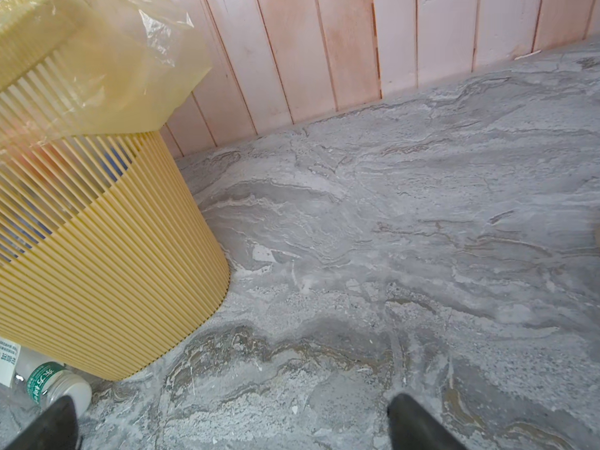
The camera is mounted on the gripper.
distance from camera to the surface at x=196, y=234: 0.322 meters.
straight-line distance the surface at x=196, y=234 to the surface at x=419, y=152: 0.283 meters.
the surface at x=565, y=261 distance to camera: 0.333 meters.
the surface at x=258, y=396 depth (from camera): 0.314 meters.
